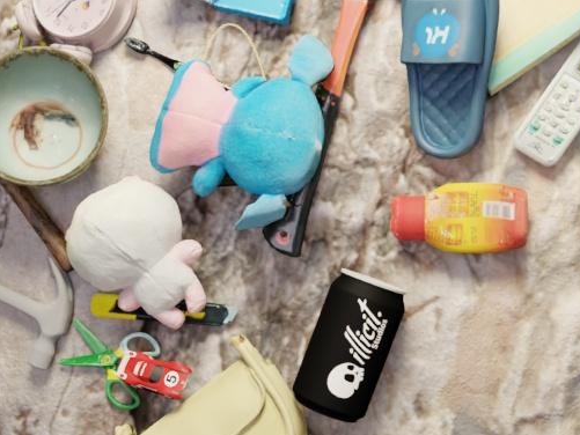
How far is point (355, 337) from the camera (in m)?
1.065
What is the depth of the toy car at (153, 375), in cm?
117.2
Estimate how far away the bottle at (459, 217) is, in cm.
108.9
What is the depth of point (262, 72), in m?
1.164
